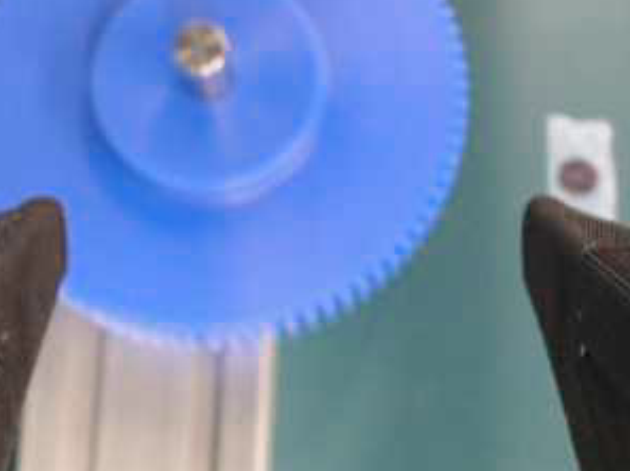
(1) What depth would a depth sensor at the camera report for the point at (100, 238)?
Solution: 12.4 in.
(2) For this image, determine the depth of the point at (493, 368).
Solution: 13.8 in.
(3) What's the range from the camera to the point at (393, 51)?
Solution: 12.6 in.
(4) i need the depth for the point at (191, 257)
Solution: 12.3 in.
(5) Are the camera and the point at (395, 68) separated by more than 8 in?
Solution: Yes.
(6) depth from camera for the point at (245, 219)
Solution: 12.4 in.
(7) What's the as-the-crow-flies distance from the point at (245, 219) to the point at (393, 51)?
Solution: 2.1 in.
